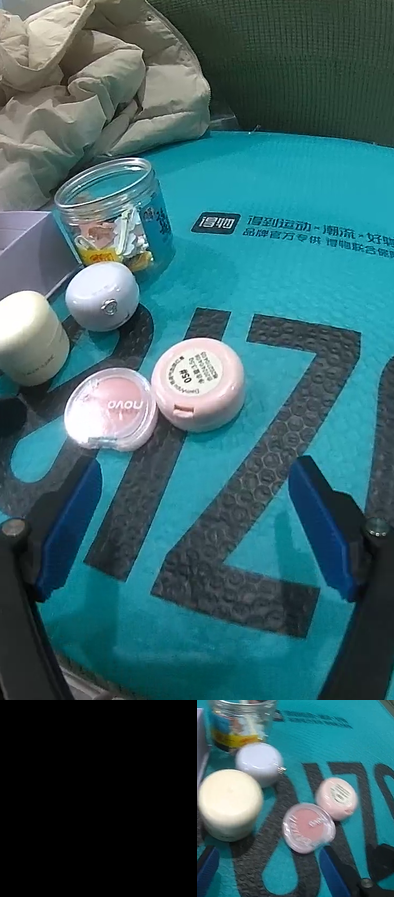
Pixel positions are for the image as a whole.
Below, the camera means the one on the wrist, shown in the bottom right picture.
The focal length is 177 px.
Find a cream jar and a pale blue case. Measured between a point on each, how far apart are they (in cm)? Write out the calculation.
Cream jar: at (229, 808), depth ≈ 12.5 cm
Pale blue case: at (259, 763), depth ≈ 16.8 cm
Gap in the image plane ≈ 4.5 cm
Depth gap = 16.8 − 12.5 = 4.3 cm
Straight-line distance = √(gap in the image plane² + depth gap²) = √(4.5² + 4.3²) = 6.2 cm
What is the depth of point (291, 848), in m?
0.166
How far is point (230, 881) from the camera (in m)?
0.139
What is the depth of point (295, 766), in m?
0.219
